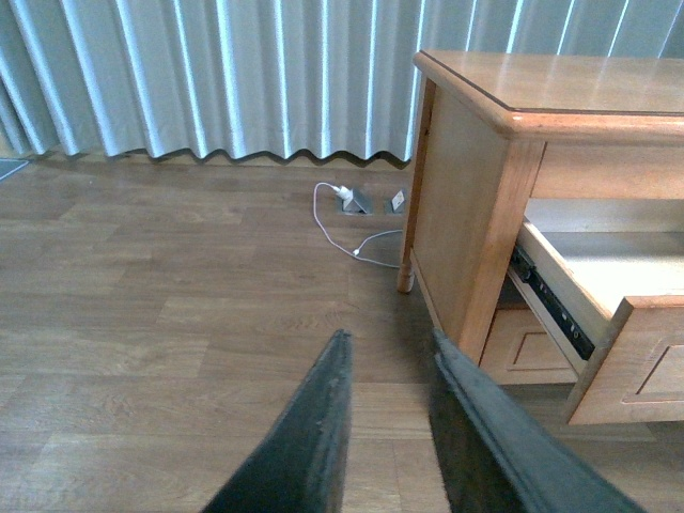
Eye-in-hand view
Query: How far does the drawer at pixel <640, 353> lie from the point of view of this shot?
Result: 13.2 in
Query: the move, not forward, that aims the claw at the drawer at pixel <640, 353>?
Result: Right by 8.9 in and down by 6.4 in
